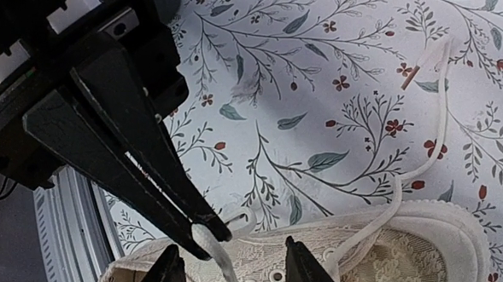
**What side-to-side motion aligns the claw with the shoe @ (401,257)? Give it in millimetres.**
90 millimetres right or so.

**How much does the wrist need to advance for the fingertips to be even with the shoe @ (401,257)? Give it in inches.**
Still 0.6 inches.

